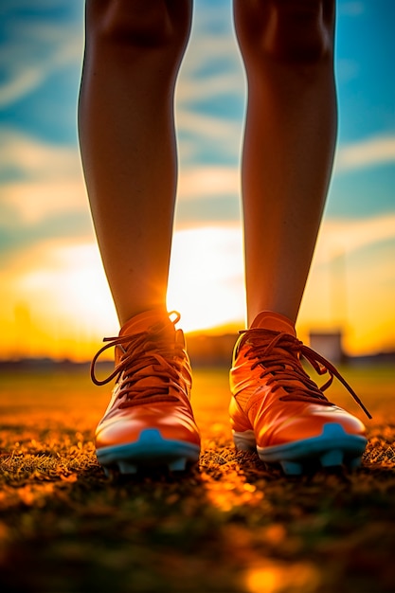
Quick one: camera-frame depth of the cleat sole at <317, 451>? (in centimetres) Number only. 83.7
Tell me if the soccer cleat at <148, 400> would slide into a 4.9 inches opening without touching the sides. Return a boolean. True
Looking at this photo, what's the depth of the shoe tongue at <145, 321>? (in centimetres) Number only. 96.7
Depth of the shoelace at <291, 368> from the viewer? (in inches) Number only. 38.0
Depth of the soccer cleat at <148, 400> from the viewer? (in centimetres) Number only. 90.1
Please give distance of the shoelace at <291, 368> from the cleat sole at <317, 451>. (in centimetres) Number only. 14.3
